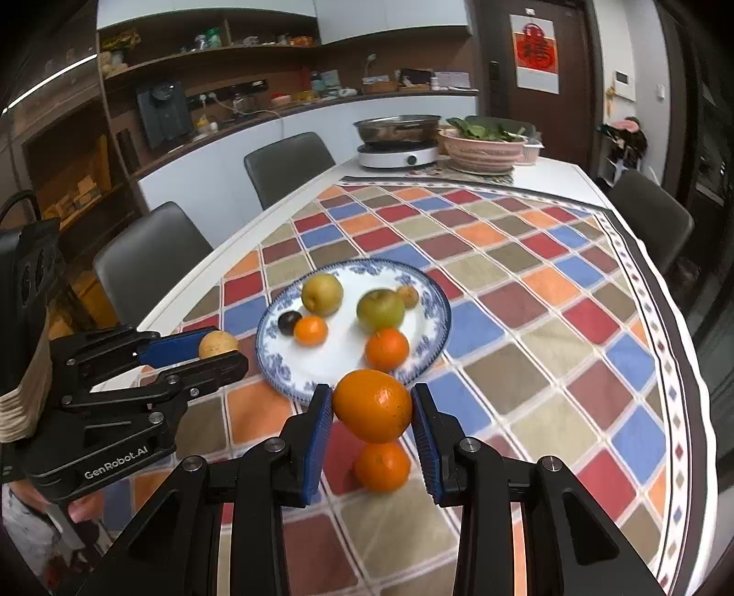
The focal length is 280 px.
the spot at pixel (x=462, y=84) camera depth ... 140cm
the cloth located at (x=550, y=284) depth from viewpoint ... 32cm
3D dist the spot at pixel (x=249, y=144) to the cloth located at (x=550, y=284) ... 129cm
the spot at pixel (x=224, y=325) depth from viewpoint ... 35cm
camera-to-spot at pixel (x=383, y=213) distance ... 52cm
